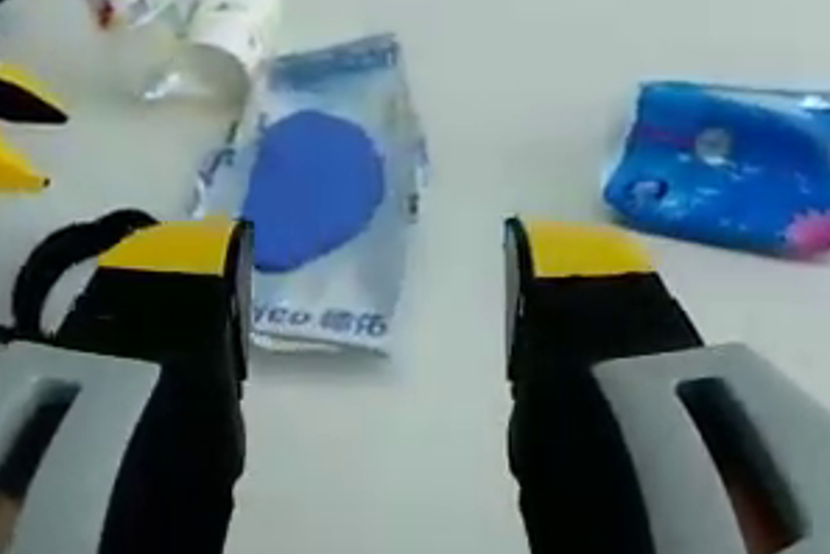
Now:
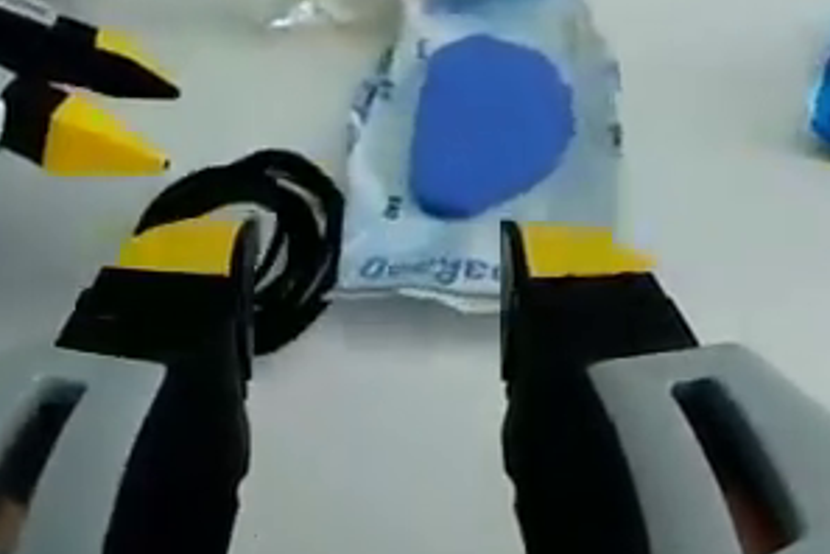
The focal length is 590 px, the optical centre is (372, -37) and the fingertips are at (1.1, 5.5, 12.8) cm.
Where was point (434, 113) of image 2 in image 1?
[265, 180]
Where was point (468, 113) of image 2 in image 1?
[294, 180]
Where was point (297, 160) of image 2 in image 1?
[148, 219]
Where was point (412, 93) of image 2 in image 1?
[248, 162]
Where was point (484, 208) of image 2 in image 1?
[300, 263]
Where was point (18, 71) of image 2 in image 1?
out of view
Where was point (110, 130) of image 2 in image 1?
[0, 151]
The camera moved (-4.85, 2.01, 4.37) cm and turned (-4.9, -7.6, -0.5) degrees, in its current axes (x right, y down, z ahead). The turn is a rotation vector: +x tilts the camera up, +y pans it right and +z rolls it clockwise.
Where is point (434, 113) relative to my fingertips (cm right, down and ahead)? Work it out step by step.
Same point in image 1: (265, 180)
Lens distortion: too large to triangulate
Depth ≈ 27.5 cm
Right of the camera ≈ 3.0 cm
Down from the camera ≈ 7.2 cm
From the fingertips = (right, down, depth) - fingertips = (3.0, 7.2, 27.5) - (1.1, 5.5, 12.8) = (1.9, 1.7, 14.7) cm
Between the fingers? no
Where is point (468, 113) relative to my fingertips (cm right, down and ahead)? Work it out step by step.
Same point in image 1: (294, 180)
Lens distortion: too large to triangulate
Depth ≈ 26.9 cm
Right of the camera ≈ 4.5 cm
Down from the camera ≈ 7.0 cm
From the fingertips = (right, down, depth) - fingertips = (4.5, 7.0, 26.9) - (1.1, 5.5, 12.8) = (3.4, 1.5, 14.1) cm
Between the fingers? no
